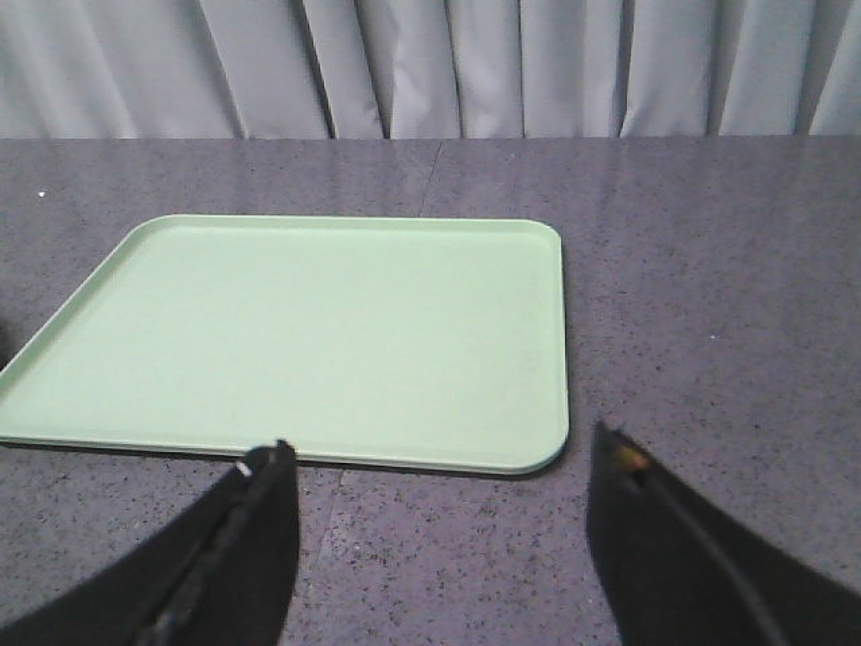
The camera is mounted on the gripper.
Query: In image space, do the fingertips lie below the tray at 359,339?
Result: yes
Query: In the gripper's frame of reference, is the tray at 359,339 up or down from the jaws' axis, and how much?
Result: down by 4.4 inches
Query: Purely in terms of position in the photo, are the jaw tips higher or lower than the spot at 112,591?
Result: higher
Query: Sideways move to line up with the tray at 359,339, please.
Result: left by 2.0 inches
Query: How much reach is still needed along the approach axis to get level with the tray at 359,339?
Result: approximately 12.7 inches
